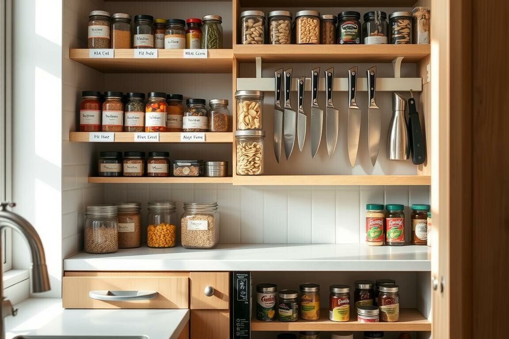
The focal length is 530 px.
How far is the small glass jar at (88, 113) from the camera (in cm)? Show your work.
Endpoints: (90, 90), (90, 131)
Real size ≈ 17.2 cm
Size in pixels = 131 - 90 = 41 px
Distance = focal length * real size / size in pixels = 530 * 17.2 / 41 = 222.3 cm
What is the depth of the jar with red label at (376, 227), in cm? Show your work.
Endpoints: (375, 203), (375, 245)
Real size ≈ 18.6 cm
Size in pixels = 245 - 203 = 42 px
Distance = focal length * real size / size in pixels = 530 * 18.6 / 42 = 234.7 cm
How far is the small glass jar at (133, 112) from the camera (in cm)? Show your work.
Endpoints: (135, 92), (134, 132)
Real size ≈ 16.8 cm
Size in pixels = sqrt((135 - 134)^2 + (132 - 92)^2) = 40 px
Distance = focal length * real size / size in pixels = 530 * 16.8 / 40 = 222.6 cm
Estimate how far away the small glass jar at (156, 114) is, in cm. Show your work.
Endpoints: (156, 92), (155, 132)
Real size ≈ 16.7 cm
Size in pixels = sqrt((156 - 155)^2 + (132 - 92)^2) = 40 px
Distance = focal length * real size / size in pixels = 530 * 16.7 / 40 = 221.3 cm
